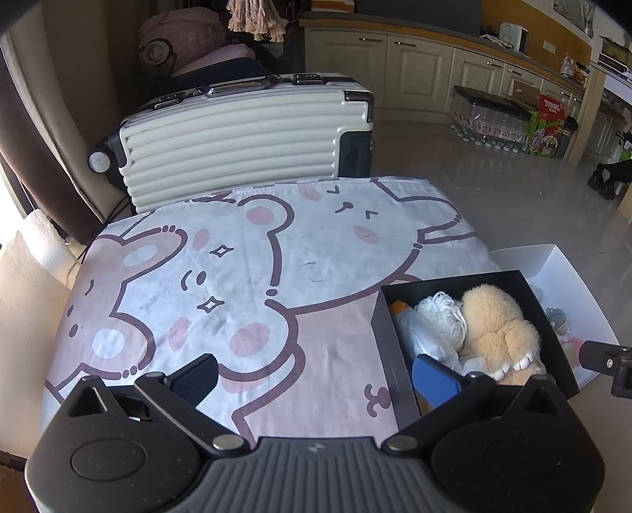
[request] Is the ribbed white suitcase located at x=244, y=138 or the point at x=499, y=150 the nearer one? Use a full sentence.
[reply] Of the ribbed white suitcase located at x=244, y=138 and the point at x=499, y=150, nearest the camera position is the ribbed white suitcase located at x=244, y=138.
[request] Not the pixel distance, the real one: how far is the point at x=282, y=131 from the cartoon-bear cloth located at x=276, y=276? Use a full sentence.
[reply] In the real scene, the point at x=282, y=131 and the cartoon-bear cloth located at x=276, y=276 are separated by 26.1 centimetres, point to point.
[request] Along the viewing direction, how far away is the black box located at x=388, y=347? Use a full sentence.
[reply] The black box located at x=388, y=347 is at a depth of 28.8 centimetres.
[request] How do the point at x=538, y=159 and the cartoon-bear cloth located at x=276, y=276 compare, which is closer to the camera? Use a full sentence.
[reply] Depth-wise, of the point at x=538, y=159 and the cartoon-bear cloth located at x=276, y=276, the nearer is the cartoon-bear cloth located at x=276, y=276.
